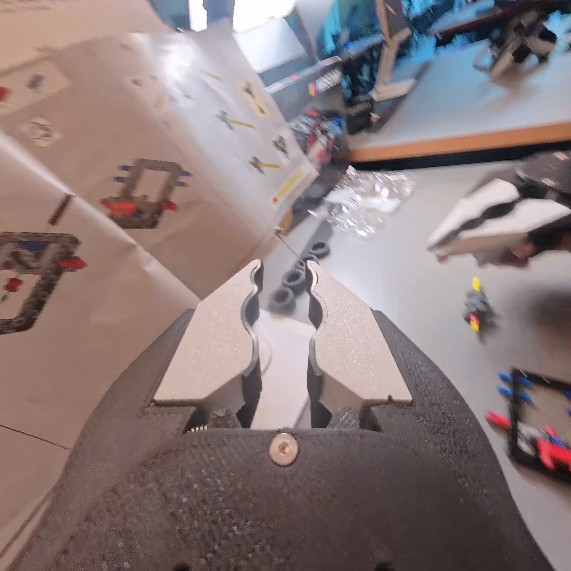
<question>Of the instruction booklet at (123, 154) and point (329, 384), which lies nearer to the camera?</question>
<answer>Point (329, 384).</answer>
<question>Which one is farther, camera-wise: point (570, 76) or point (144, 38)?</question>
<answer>Point (570, 76).</answer>
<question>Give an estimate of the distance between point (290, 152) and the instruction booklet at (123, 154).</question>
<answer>20.3 cm.</answer>
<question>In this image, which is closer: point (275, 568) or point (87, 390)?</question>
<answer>Point (275, 568).</answer>
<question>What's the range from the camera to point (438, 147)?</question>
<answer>55.3 cm.</answer>
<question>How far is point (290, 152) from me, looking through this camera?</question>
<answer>31.4 cm.</answer>
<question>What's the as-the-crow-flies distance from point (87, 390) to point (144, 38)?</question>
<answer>27.2 cm.</answer>
